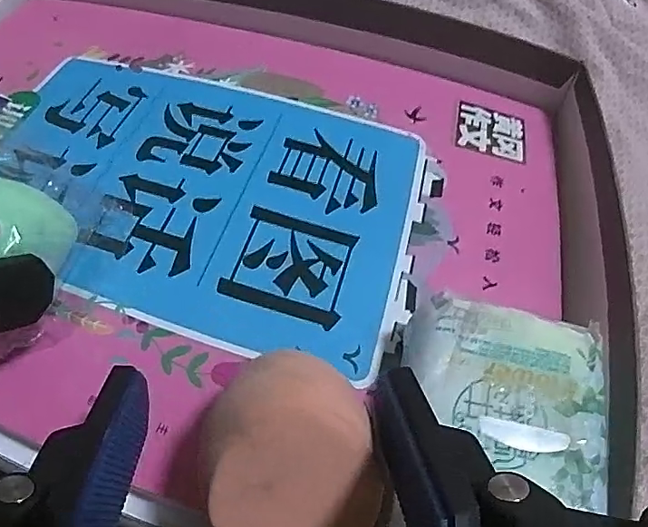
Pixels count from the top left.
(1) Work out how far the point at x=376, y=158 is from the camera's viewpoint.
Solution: 0.208 metres
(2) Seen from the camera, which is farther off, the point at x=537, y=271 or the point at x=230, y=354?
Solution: The point at x=537, y=271
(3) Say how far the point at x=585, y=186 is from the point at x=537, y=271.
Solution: 0.042 metres
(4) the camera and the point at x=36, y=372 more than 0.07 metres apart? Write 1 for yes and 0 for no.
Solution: 1
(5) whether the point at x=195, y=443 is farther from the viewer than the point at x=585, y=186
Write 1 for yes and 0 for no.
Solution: 0
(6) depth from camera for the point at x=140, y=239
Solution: 0.172 metres
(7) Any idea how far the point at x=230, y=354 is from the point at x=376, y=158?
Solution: 0.096 metres
